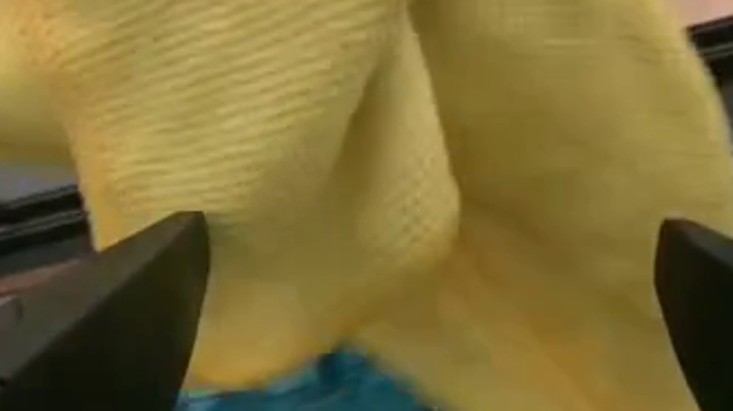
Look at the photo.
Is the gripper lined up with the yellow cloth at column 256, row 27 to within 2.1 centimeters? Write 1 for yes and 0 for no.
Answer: 0
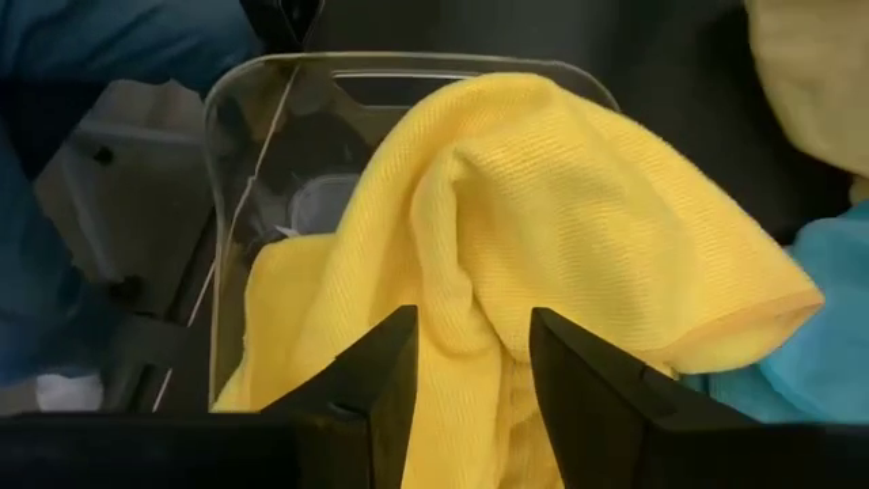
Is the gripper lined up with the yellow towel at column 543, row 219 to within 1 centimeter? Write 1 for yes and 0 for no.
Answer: 0
